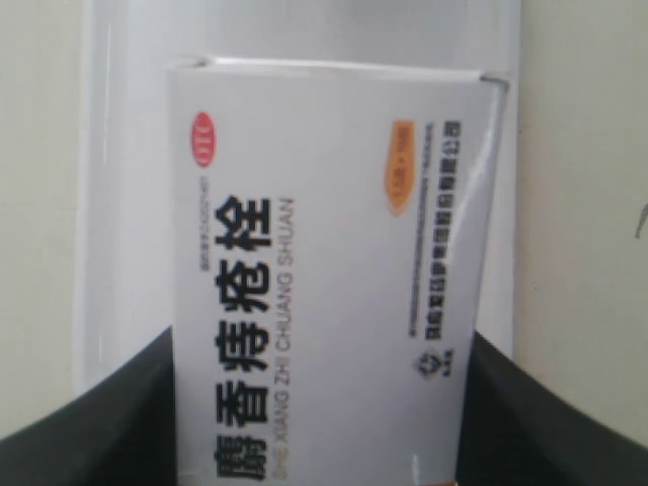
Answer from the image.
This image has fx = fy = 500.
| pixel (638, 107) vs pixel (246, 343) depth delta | 10.6 cm. |
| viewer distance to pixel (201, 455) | 9.3 cm. |
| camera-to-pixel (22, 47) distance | 25.8 cm. |
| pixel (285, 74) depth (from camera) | 7.5 cm. |
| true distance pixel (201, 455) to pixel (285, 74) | 7.0 cm. |
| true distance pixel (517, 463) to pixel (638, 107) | 16.9 cm. |
